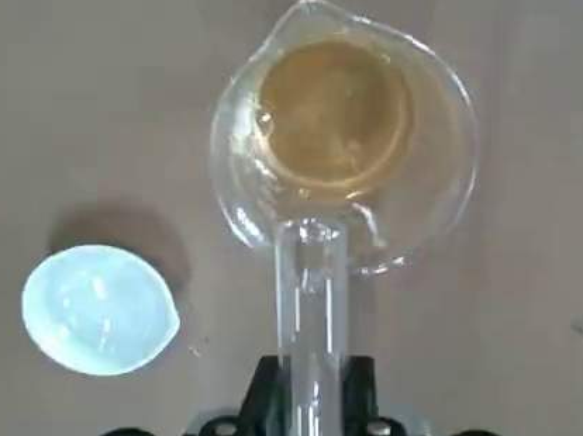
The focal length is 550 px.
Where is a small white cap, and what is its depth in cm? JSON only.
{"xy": [99, 308], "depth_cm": 25.1}
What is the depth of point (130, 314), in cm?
25.3
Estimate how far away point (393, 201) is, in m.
0.25
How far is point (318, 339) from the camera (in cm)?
14.0
